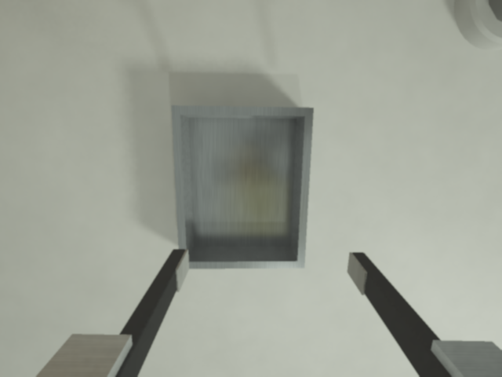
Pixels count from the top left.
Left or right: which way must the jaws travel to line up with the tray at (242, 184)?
Left.
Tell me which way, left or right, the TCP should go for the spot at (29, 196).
Left.
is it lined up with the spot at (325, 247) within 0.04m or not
No.
